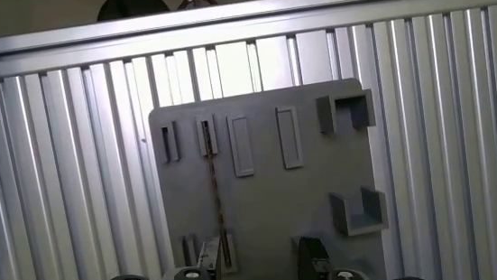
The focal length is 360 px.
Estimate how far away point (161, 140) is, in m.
0.320
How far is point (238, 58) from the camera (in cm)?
34.2
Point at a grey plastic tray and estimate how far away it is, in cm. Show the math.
Position in the image: (292, 163)
Edge pixels: (166, 218), (372, 185)
Span in pixels = sqrt((372 - 166)**2 + (218 - 185)**2) = 209 px
Physical span ~ 20.3 cm
Depth = focal length * physical span / span in pixels = 360 * 20.3 / 209 = 35.0 cm
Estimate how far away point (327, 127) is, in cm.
32.2
